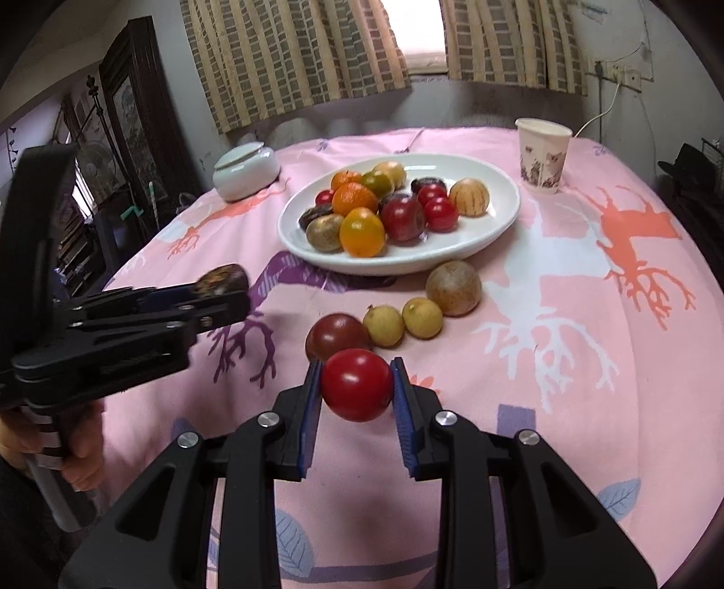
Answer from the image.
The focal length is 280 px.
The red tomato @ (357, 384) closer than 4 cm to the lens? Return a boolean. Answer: False
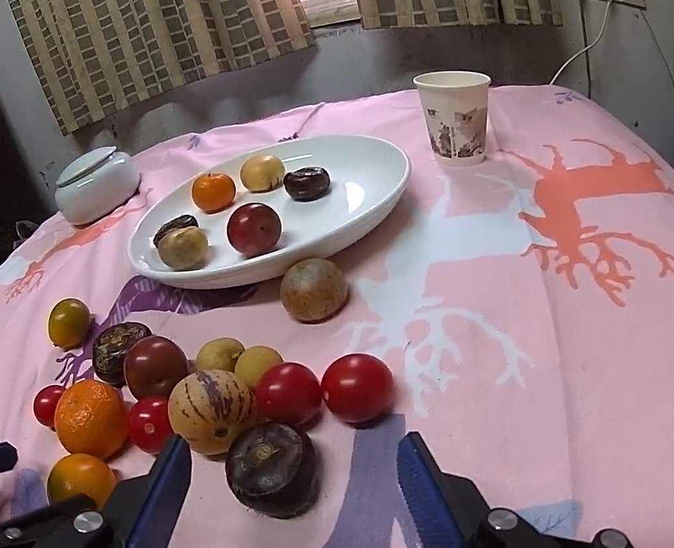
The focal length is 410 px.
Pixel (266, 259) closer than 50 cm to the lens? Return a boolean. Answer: True
